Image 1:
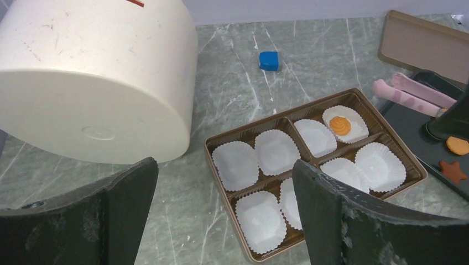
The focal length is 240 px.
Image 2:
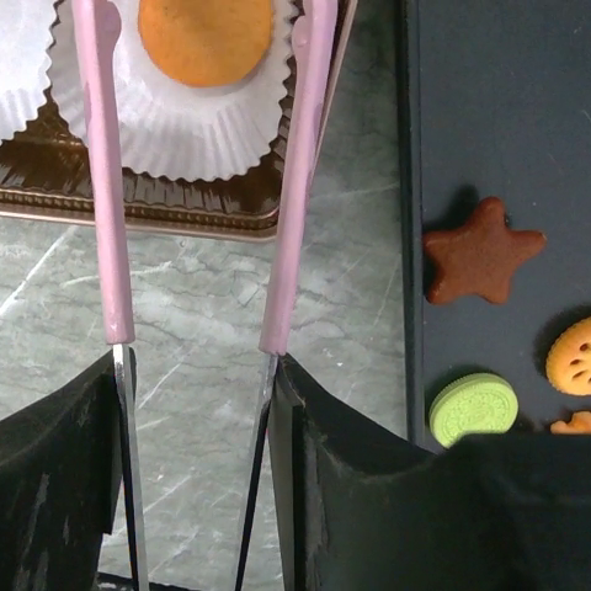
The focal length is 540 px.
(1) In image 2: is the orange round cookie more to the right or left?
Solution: Left
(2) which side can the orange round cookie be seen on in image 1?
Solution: Right
